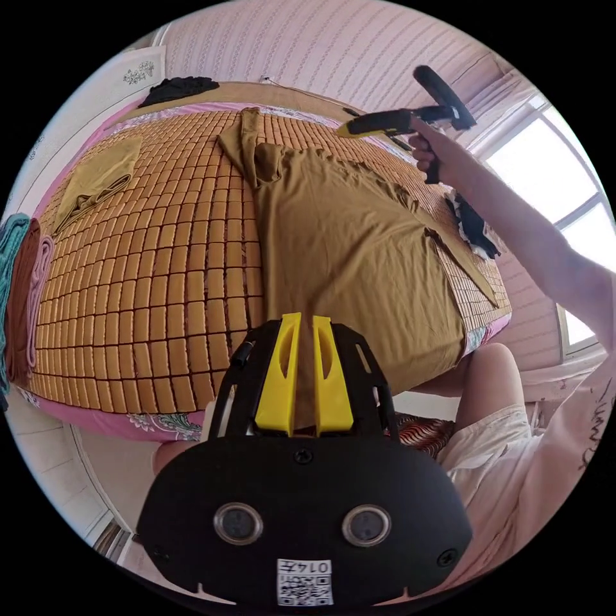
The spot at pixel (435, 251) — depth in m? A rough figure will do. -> 0.43
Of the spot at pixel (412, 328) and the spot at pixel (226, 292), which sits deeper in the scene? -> spot at pixel (412, 328)
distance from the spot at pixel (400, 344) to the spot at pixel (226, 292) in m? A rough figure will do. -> 0.29
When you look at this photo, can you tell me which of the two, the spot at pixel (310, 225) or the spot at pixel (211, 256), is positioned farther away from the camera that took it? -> spot at pixel (310, 225)
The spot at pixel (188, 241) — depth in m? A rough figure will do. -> 0.21
